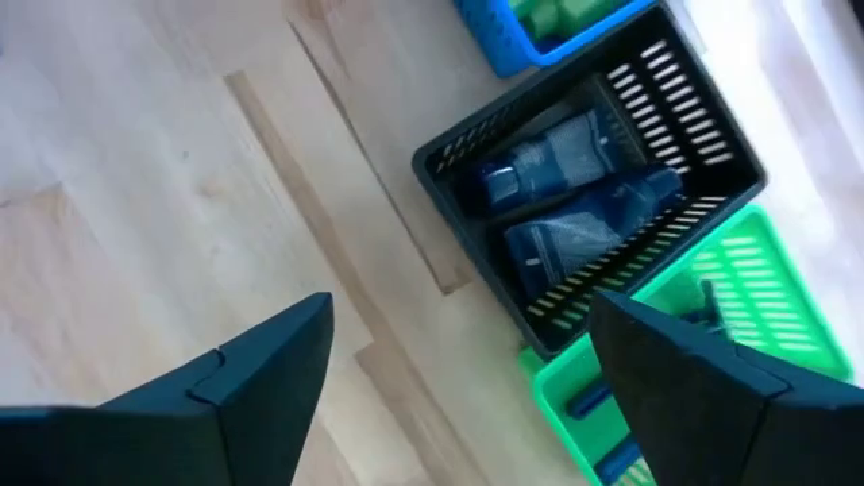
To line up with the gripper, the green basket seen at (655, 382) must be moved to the left in this image.
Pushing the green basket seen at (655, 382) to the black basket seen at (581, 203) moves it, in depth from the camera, farther
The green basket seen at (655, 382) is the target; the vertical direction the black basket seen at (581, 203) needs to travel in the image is down.
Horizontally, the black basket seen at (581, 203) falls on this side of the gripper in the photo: right
